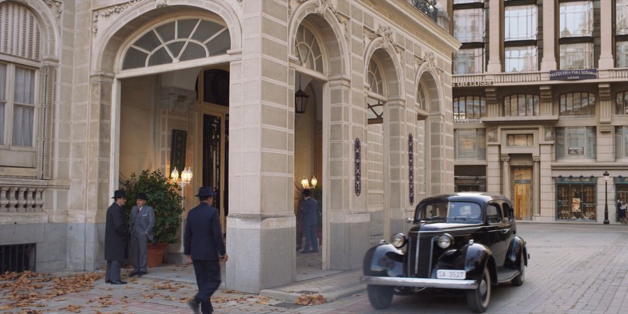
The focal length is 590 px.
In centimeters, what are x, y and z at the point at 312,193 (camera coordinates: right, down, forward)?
(-6, 127, 2014)

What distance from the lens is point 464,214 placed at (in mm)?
10555

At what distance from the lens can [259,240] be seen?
1072cm

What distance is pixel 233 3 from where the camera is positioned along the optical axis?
11.5m

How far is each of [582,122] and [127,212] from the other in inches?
1376

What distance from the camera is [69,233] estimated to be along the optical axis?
44.2ft

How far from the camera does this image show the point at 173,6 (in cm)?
1240

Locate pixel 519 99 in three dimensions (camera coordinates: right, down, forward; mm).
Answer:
(14573, -4067, 41812)

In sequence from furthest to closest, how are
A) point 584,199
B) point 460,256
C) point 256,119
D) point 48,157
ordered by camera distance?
point 584,199 → point 48,157 → point 256,119 → point 460,256

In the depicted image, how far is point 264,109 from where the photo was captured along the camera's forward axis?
11.0m

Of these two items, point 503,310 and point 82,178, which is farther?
point 82,178

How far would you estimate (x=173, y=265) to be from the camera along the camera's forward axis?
14.4 m

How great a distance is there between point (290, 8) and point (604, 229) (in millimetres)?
27047

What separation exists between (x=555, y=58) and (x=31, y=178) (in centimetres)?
3738

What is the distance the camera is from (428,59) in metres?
19.7

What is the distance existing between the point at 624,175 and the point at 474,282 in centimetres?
3545

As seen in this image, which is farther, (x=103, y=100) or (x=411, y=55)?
(x=411, y=55)

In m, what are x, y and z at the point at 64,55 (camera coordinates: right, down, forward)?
(-5.81, -2.37, 13.70)

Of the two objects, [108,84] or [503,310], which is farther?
[108,84]

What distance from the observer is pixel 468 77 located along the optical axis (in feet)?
139

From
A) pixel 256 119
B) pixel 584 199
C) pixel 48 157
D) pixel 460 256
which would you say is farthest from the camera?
pixel 584 199

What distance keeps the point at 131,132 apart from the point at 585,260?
12827mm

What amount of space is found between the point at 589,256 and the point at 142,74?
13797mm
